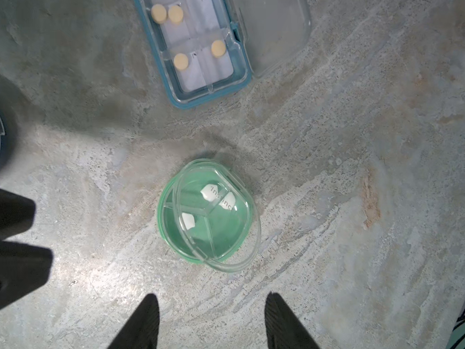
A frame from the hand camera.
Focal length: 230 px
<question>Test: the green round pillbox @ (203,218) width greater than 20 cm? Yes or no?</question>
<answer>no</answer>
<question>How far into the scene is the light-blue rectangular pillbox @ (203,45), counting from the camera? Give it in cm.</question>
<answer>18.2</answer>
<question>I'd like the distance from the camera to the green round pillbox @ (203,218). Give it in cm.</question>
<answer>18.6</answer>
